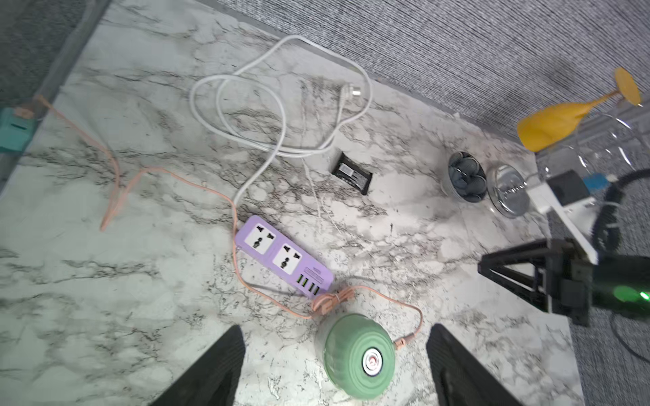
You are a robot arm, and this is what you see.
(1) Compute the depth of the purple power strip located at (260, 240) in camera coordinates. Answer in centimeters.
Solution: About 33.2 centimeters.
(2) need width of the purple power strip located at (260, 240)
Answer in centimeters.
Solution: About 4.9 centimeters.
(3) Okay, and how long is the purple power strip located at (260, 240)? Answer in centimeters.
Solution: About 15.4 centimeters.
